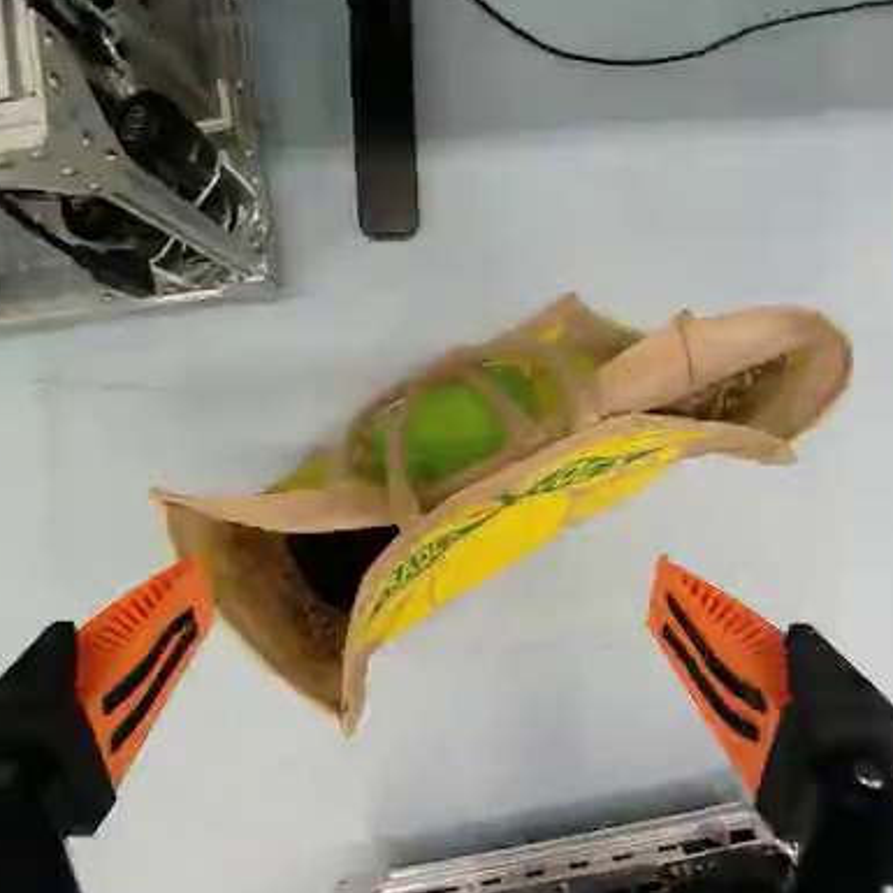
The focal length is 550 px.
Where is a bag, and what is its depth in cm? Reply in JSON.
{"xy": [530, 430], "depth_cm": 41.6}
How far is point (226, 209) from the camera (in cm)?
55.1
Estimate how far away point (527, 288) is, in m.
0.653
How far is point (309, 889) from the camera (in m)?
0.741
